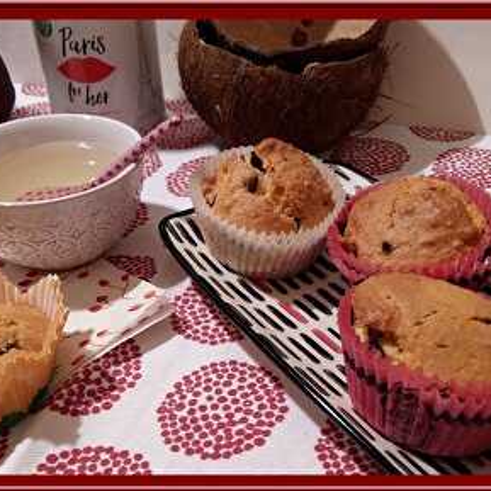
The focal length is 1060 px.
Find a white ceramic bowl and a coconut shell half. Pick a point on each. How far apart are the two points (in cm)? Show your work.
White ceramic bowl: at (51, 216), depth: about 47.9 cm
Coconut shell half: at (281, 82), depth: about 55.0 cm
Difference across the image: about 12.9 cm
Depth difference = 55.0 - 47.9 = 7.1 cm
Straight-line distance = sqrt(difference across the image^2 + depth difference^2) = sqrt(12.9^2 + 7.1^2) = 14.7 cm
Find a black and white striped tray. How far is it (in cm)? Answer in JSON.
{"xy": [320, 347], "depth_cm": 45.7}
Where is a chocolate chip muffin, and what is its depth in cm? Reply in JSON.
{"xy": [437, 362], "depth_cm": 40.0}
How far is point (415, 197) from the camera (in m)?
0.469
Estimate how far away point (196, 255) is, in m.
0.515
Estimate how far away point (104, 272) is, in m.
0.515
